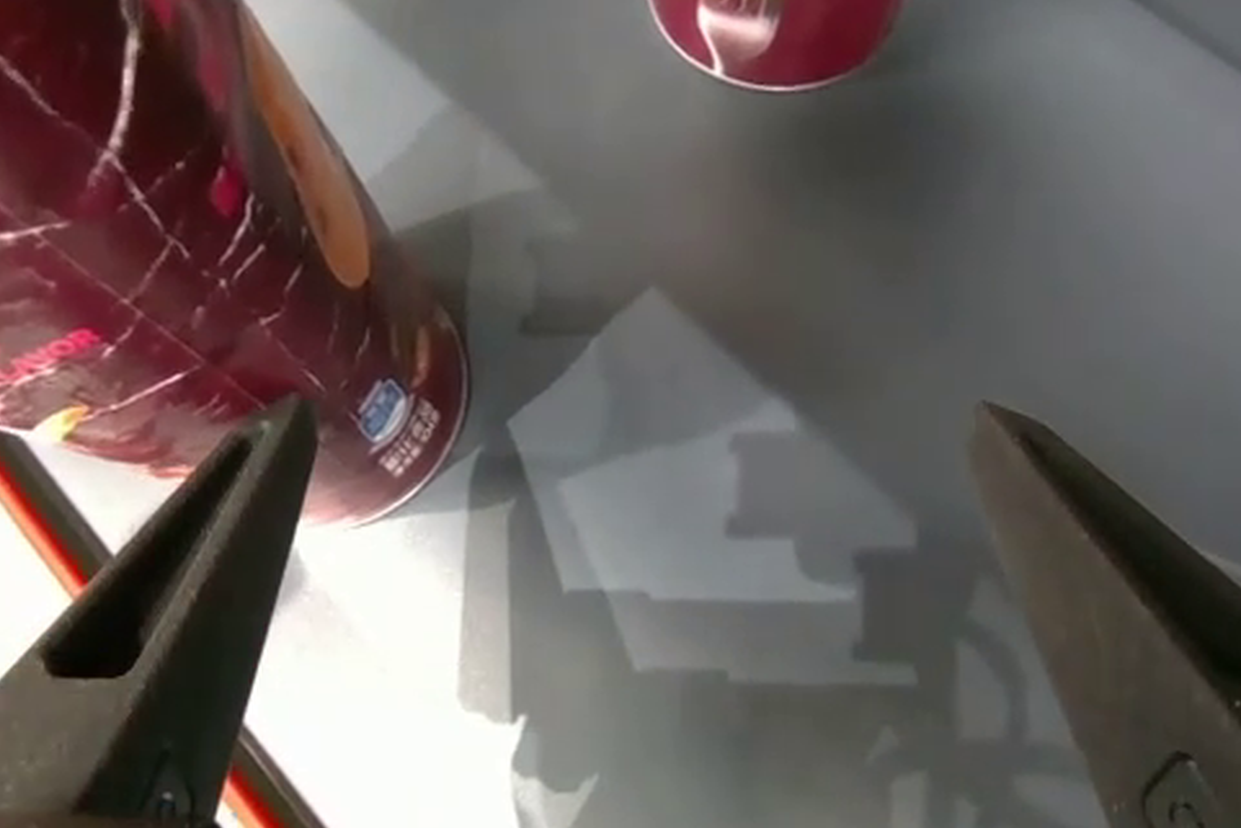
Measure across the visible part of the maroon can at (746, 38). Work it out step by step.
Physical size ≈ 5.6 cm
Edges: (669, 38), (883, 38)
Size in pixels = 883 − 669 = 214 px
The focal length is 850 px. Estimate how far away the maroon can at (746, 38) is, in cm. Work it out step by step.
Depth = focal length × physical size / size in pixels = 850 × 5.6 / 214 = 22.2 cm
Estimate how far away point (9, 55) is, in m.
0.065
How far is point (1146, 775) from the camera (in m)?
0.083
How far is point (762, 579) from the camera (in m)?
0.200
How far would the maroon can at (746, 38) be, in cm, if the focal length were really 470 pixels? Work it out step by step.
Depth = focal length × physical size / size in pixels = 470 × 5.6 / 214 = 12.3 cm
